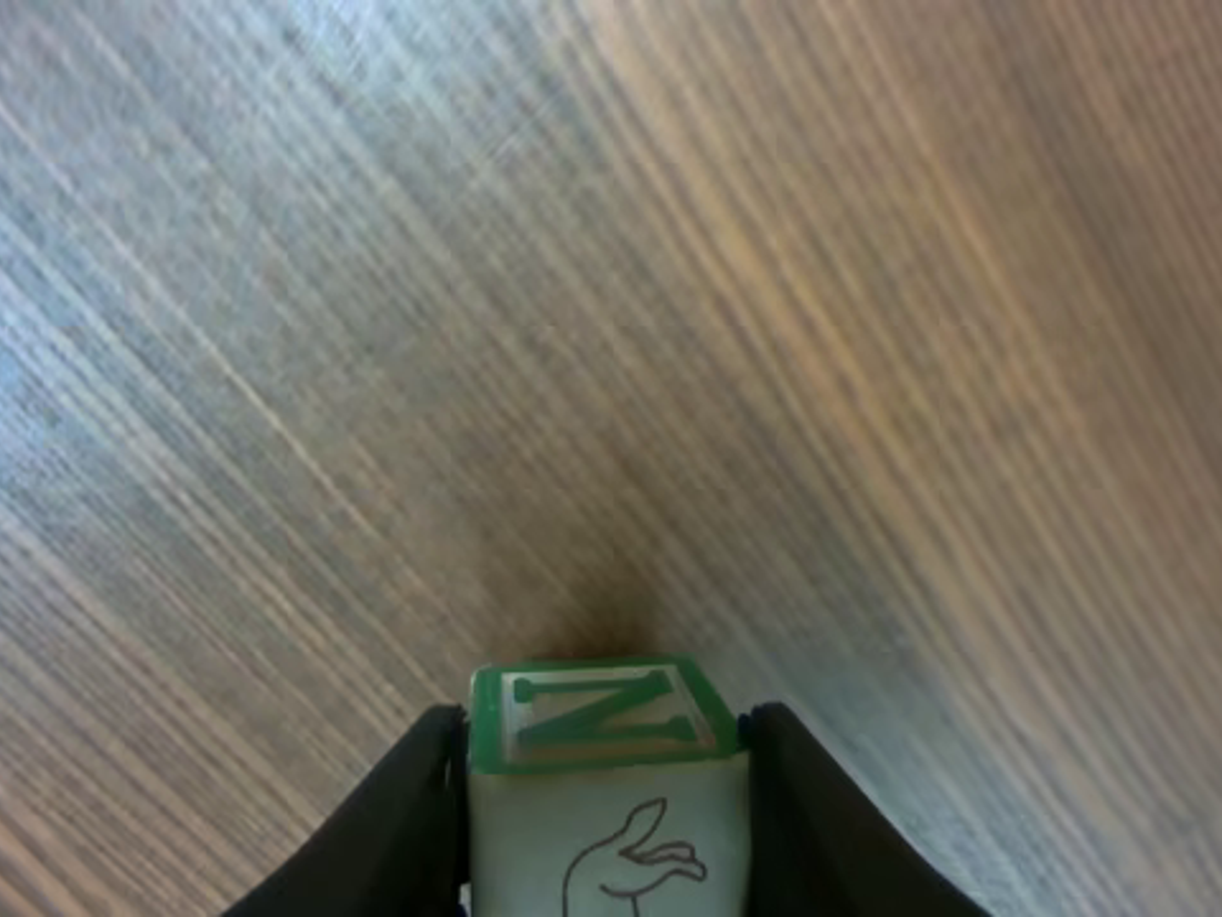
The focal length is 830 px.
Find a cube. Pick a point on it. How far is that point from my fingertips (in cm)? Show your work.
Where the fingertips would meet: pixel (606, 753), depth ≈ 9.5 cm
Cube: pixel (609, 765), depth ≈ 8.1 cm
Ahead = object depth - fingertip depth = 8.1 - 9.5 = -1.4 cm
Right of the fingertips ≈ 0.0 cm
Down from the fingertips ≈ -0.4 cm
Straight-line distance = √(ahead² + right² + down²) = √((-1.4)² + 0.0² + (-0.4)²) = 1.5 cm
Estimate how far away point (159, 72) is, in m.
0.099
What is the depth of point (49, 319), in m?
0.104
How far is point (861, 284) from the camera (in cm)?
11.2
